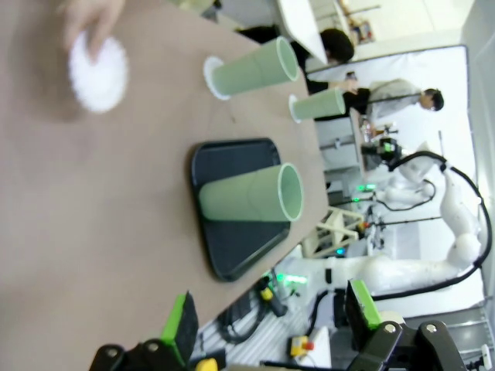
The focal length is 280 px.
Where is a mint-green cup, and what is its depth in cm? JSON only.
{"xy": [265, 195], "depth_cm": 39.4}
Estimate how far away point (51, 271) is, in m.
0.252
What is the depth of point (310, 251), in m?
2.193
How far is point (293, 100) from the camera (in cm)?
91.2
